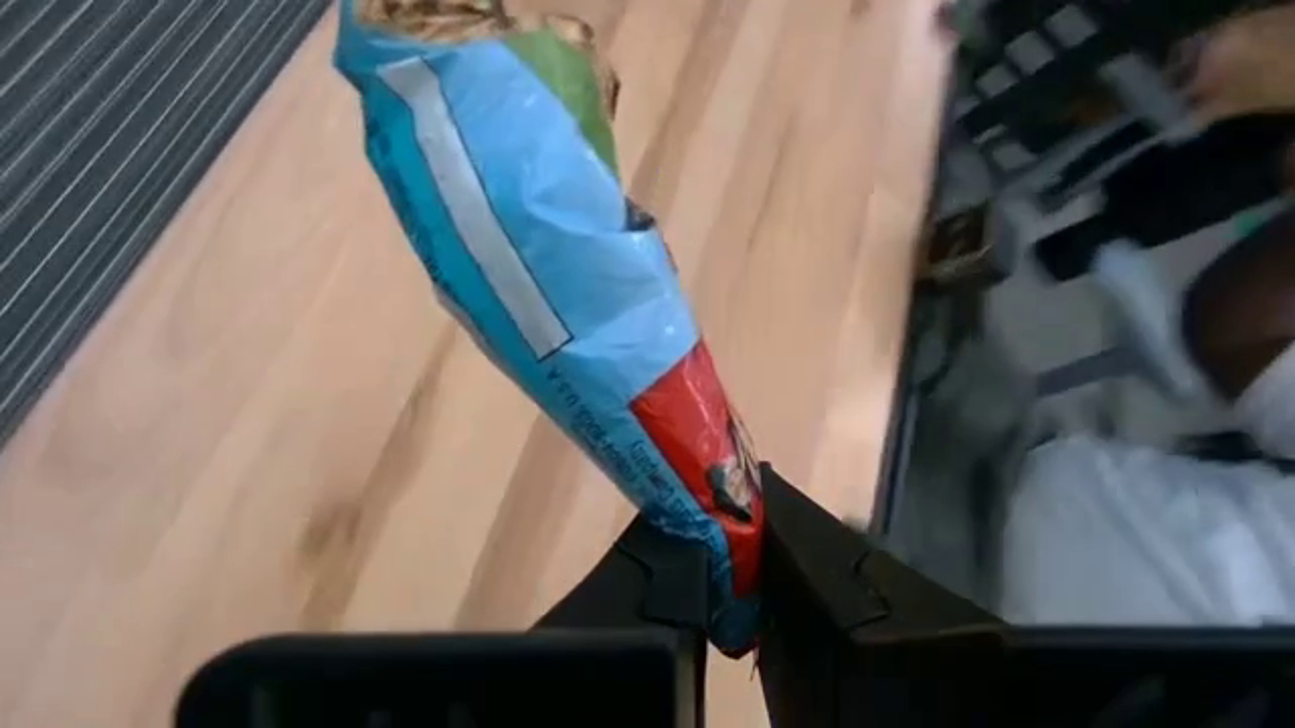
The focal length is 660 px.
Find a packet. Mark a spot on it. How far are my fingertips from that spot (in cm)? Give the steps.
Where the fingertips would meet: pixel (713, 485), depth ≈ 11.0 cm
Packet: pixel (482, 81), depth ≈ 6.9 cm
Ahead = object depth - fingertip depth = 6.9 - 11.0 = -4.1 cm
Right of the fingertips ≈ -2.8 cm
Down from the fingertips ≈ -4.9 cm
Distance = sqrt(ahead^2 + right^2 + down^2) = sqrt((-4.1)^2 + (-2.8)^2 + (-4.9)^2) = 7.0 cm
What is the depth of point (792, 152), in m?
0.372
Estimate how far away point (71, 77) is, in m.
0.210
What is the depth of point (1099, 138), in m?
1.227
